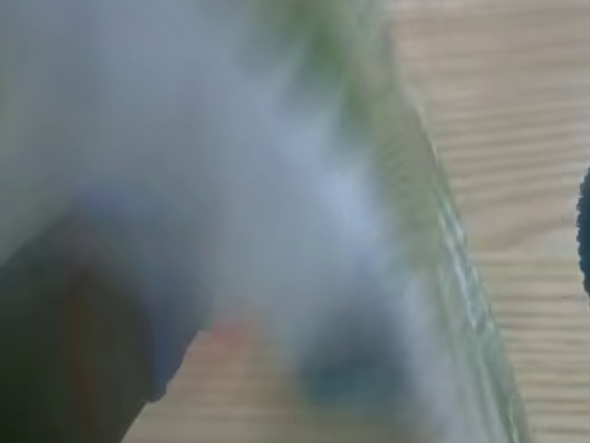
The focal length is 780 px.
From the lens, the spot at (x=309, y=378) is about 17.7 centimetres away.
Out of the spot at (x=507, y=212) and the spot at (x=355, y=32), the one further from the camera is the spot at (x=355, y=32).
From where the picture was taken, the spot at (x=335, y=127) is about 20.3 centimetres away.
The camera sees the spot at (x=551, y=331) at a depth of 16.7 centimetres.
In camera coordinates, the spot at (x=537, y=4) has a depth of 19.3 centimetres.
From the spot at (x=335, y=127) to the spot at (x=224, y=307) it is 5.4 centimetres.
